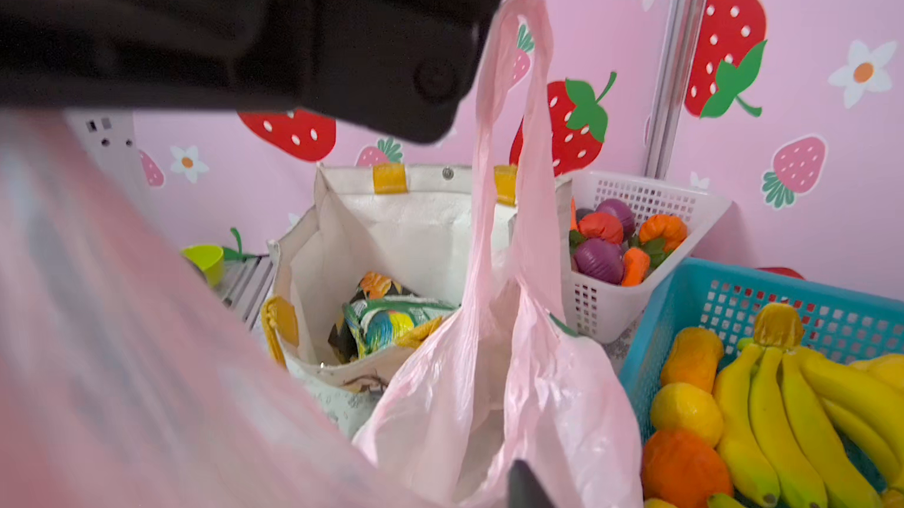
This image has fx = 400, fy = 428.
[request] Is it untrue that the yellow fruit at (684, 408) is not right of the yellow handle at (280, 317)?
[reply] yes
[request] Explaining to a person looking back at the camera: is the yellow handle on their right or left relative to the yellow fruit at (684, 408)?
[reply] right
[request] Suppose the photo is turned upside down. Does the yellow fruit at (684, 408) end up nearer the top than the yellow handle?
[reply] yes
